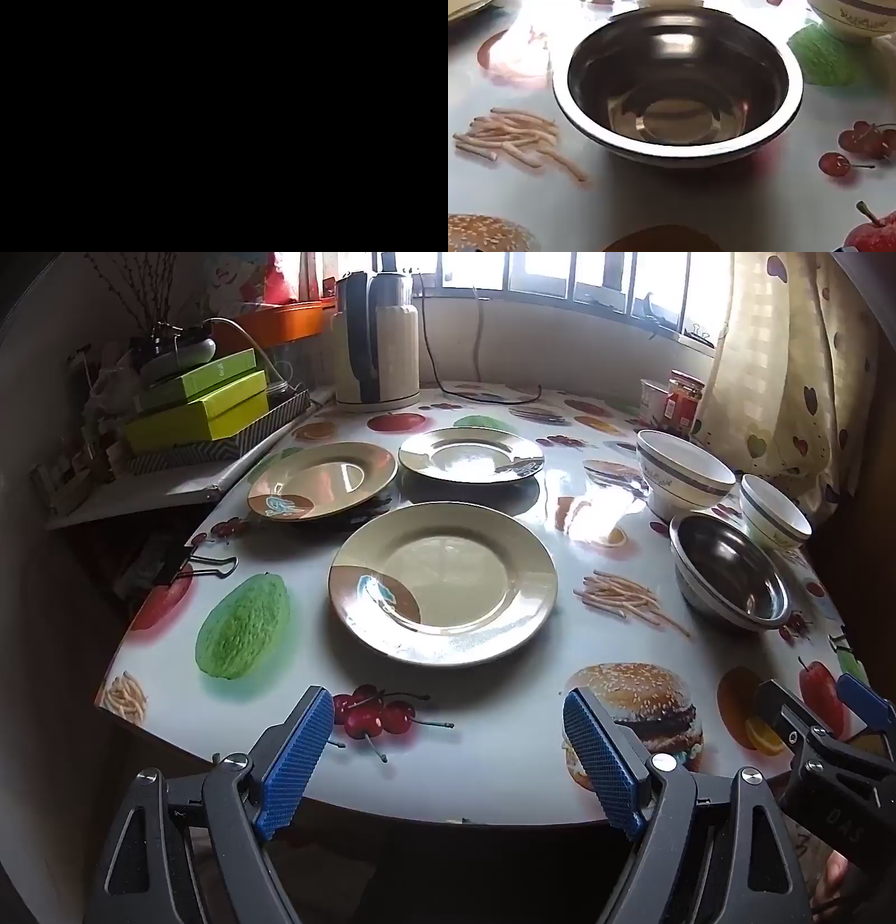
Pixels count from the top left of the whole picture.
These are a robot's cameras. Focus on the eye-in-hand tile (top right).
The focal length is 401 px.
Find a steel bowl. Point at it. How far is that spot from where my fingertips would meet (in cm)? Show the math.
Where the fingertips would meet: pixel (659, 244), depth ≈ 12.9 cm
Steel bowl: pixel (680, 89), depth ≈ 24.4 cm
Ahead = object depth − fingertip depth = 24.4 − 12.9 = 11.5 cm
Right of the fingertips ≈ 1.3 cm
Down from the fingertips ≈ -6.4 cm
Total distance = √(ahead² + right² + down²) = √(11.5² + 1.3² + (-6.4)²) = 13.2 cm
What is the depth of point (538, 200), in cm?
19.3
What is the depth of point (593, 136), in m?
0.17
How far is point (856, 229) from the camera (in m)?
0.17
